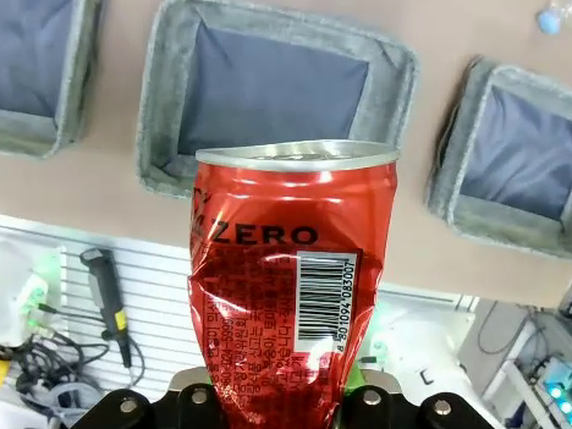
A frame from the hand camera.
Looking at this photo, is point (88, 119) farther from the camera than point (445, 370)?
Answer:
no
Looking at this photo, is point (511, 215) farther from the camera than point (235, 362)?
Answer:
yes
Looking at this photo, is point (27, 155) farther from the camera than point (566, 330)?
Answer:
no
